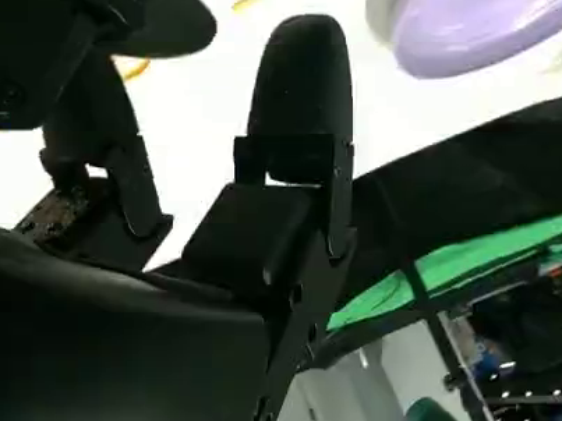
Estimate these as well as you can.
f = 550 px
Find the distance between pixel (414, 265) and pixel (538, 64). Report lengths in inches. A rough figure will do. around 16 inches
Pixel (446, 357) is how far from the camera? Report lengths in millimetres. around 814 millimetres
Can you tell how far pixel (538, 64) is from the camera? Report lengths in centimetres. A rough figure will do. around 51 centimetres
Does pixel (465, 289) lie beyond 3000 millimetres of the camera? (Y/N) N
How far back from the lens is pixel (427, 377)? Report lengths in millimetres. around 1636 millimetres
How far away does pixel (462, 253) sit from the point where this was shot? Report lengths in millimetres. around 892 millimetres
